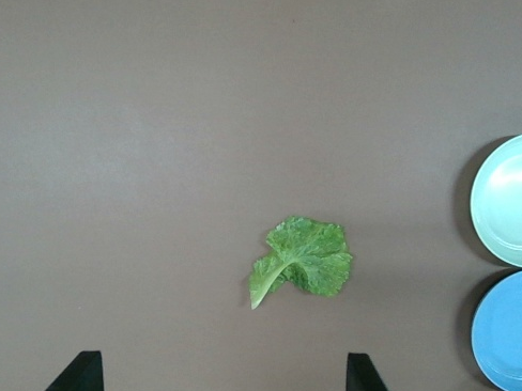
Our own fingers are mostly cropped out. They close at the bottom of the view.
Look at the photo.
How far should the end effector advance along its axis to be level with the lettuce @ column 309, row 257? 43.8 centimeters
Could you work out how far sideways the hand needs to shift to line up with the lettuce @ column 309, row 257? 9.5 centimeters right
